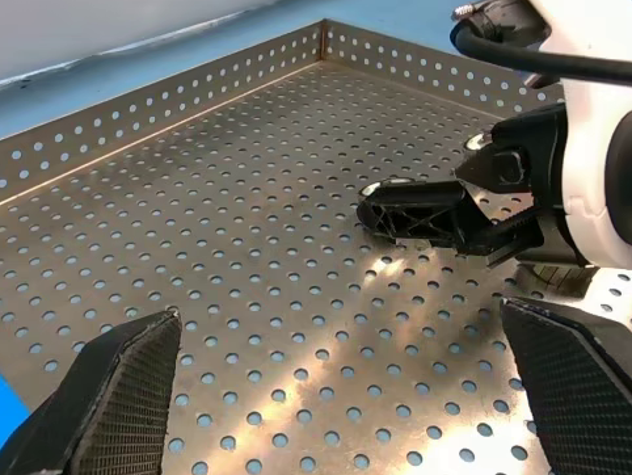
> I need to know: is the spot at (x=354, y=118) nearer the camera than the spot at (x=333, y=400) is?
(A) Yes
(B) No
(B) No
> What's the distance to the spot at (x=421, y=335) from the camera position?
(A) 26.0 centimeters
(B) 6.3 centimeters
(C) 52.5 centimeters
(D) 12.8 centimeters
(A) 26.0 centimeters
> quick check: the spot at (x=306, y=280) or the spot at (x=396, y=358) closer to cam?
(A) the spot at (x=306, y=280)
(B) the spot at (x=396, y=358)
(B) the spot at (x=396, y=358)
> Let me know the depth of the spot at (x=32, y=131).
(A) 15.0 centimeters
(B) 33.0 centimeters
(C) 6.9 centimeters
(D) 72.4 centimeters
(B) 33.0 centimeters
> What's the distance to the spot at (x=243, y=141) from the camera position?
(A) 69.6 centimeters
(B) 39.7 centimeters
(B) 39.7 centimeters
